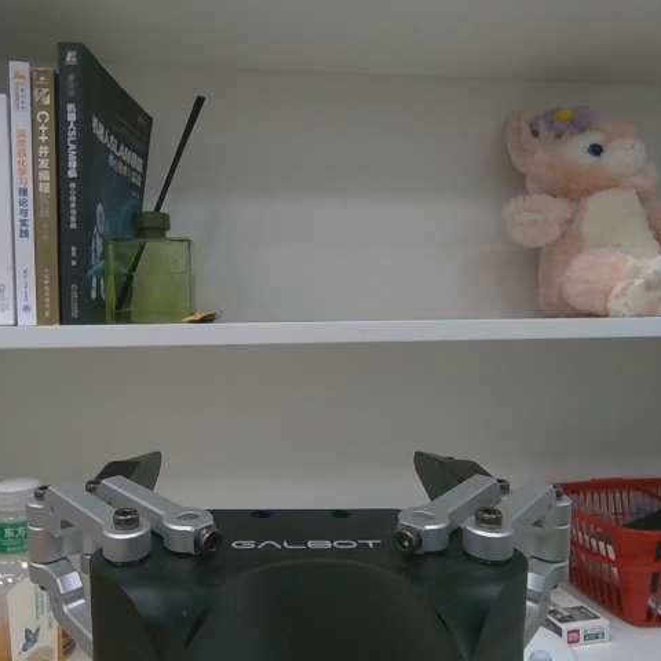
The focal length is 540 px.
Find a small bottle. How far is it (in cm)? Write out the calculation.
Pixel: (150, 265)
Edges: (106, 268), (190, 266)
Apparent span = sqrt((190 - 106)^2 + (268 - 266)^2) = 84 px
True span ≈ 8.7 cm
Distance from the camera = focal length * true span / apparent span = 540 * 8.7 / 84 = 55.9 cm
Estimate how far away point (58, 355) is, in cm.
67.9
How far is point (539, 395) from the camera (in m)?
0.747
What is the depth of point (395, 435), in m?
0.728
